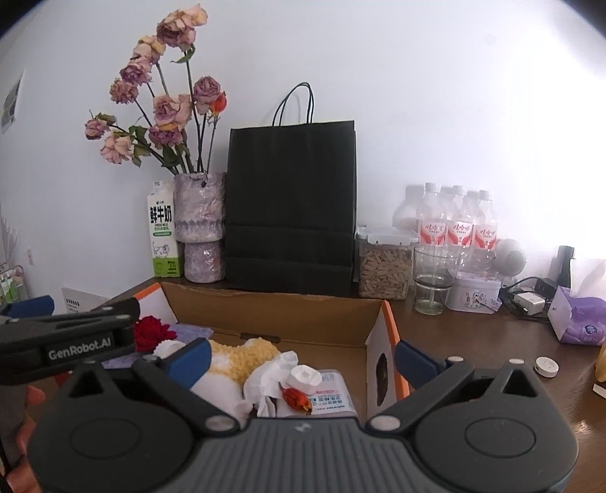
Prompt: Tell me how far into the scene the spot at (277, 429) sits, measured from the camera.
(A) 26 mm
(B) 54 mm
(C) 113 mm
Response: (B) 54 mm

Prompt: Tell me how far into the scene the spot at (190, 357) sits, measured from the camera.
(A) 69 mm
(B) 107 mm
Response: (B) 107 mm

Prompt: Tell me how far into the scene the spot at (66, 217) sits, measured from the camera.
(A) 822 mm
(B) 1350 mm
Response: (A) 822 mm

